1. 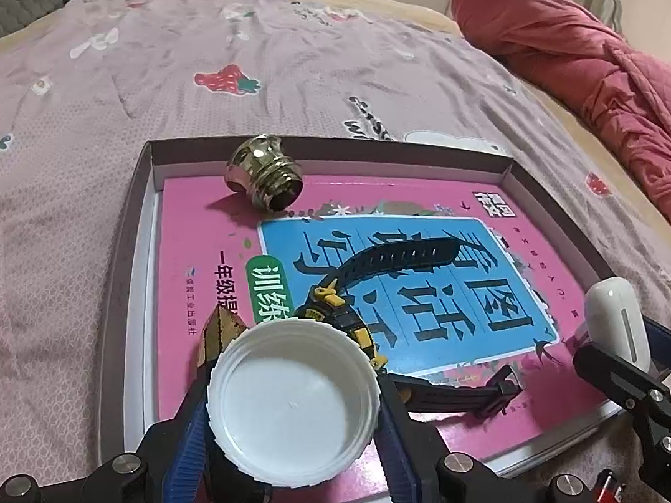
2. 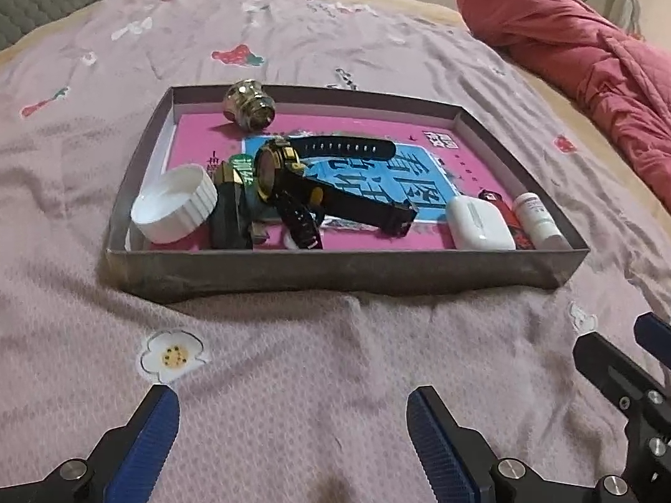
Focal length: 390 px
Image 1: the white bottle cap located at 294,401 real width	2.0 inches
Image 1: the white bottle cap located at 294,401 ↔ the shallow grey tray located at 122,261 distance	4.1 inches
